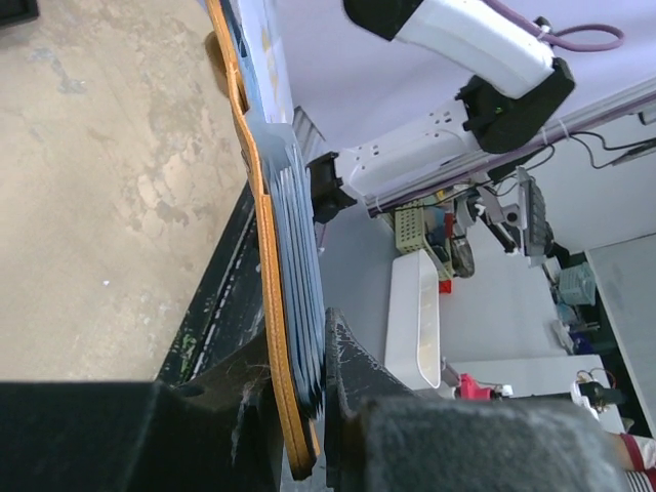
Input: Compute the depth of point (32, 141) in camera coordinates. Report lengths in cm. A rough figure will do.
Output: 39 centimetres.
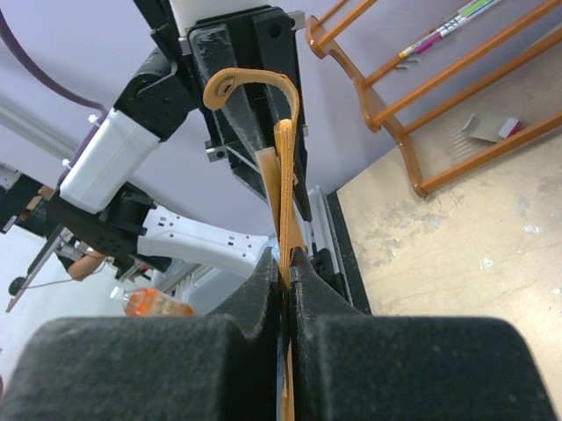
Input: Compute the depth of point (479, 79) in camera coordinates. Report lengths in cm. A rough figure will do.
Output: 62 centimetres.
